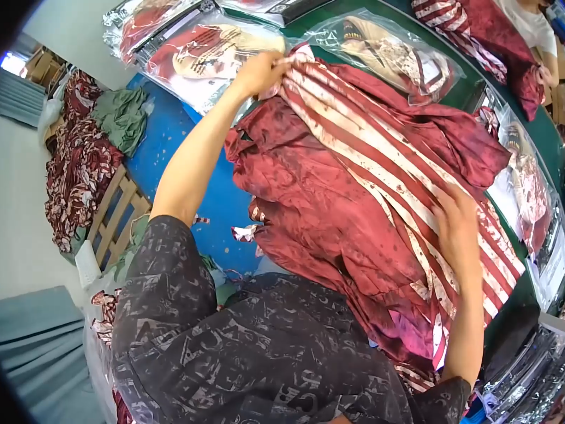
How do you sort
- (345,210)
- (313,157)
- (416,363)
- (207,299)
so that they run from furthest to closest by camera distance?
1. (416,363)
2. (313,157)
3. (345,210)
4. (207,299)

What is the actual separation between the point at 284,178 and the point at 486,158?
17.73 inches

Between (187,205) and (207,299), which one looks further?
(187,205)

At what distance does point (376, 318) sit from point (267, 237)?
367mm

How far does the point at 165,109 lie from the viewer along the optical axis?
4.326 feet

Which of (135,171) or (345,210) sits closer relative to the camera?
(345,210)

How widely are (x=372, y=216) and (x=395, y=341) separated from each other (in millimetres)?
443

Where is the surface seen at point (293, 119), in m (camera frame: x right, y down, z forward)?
(0.021, -0.195, 0.433)

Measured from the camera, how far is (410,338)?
0.440m

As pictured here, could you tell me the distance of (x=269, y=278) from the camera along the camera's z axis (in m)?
0.489

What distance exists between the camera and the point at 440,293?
33.4cm

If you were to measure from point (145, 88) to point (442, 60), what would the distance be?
1982 mm

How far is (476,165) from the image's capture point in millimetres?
323

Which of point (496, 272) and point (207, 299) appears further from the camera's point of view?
point (496, 272)

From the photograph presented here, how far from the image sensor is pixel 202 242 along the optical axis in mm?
1249

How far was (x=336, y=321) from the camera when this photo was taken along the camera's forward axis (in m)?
0.330

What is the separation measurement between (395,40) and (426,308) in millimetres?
631

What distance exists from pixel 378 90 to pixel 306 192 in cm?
27.2

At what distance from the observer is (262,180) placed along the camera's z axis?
443mm

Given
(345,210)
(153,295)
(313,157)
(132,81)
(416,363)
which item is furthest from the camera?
(132,81)

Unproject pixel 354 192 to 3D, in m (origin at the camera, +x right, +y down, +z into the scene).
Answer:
(0.130, -0.035, 0.376)

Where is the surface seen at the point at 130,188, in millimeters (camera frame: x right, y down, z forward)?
(-1028, -164, 1206)

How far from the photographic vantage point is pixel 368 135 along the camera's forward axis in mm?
380
